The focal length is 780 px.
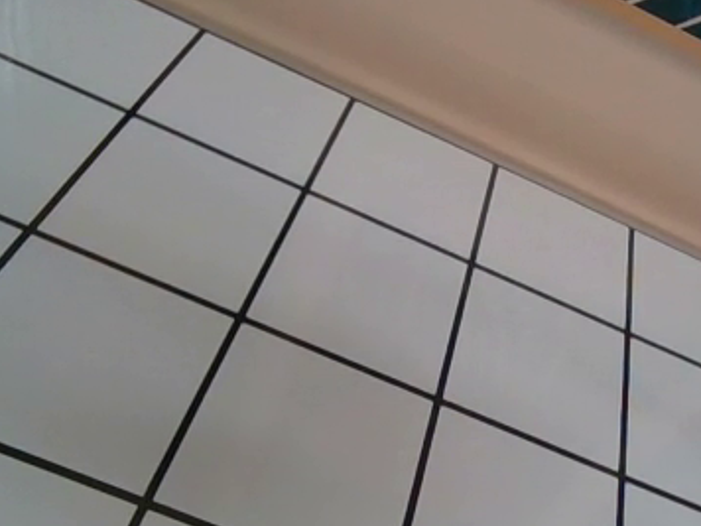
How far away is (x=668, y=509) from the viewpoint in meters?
0.357

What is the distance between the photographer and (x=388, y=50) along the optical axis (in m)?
0.515

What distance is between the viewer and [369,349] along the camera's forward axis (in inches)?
14.60

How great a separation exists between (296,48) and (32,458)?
0.326 meters

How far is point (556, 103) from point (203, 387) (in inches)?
11.98

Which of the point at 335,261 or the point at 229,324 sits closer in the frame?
the point at 229,324

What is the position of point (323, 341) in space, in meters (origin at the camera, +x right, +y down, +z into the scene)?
(-0.012, 0.037, 0.367)

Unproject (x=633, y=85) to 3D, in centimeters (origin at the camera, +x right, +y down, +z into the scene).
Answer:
(17.6, -11.0, 48.5)

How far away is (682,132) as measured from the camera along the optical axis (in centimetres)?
49.5

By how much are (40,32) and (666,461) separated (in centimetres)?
40.7

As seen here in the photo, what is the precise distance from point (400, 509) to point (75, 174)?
22.2cm

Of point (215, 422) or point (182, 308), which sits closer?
point (215, 422)

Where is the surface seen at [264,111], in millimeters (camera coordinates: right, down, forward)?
(-49, -87, 471)

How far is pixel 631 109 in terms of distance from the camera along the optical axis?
0.494m

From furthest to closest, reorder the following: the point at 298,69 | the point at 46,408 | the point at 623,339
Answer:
the point at 298,69 → the point at 623,339 → the point at 46,408

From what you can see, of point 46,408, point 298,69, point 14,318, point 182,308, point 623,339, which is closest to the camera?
point 46,408

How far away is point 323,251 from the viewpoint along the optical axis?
40.7 cm

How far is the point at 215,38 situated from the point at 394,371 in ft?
0.831

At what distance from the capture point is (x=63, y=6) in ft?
1.570

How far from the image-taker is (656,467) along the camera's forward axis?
1.224 ft

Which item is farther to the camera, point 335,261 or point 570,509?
point 335,261

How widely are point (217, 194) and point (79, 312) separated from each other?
103mm

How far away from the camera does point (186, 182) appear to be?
16.21 inches
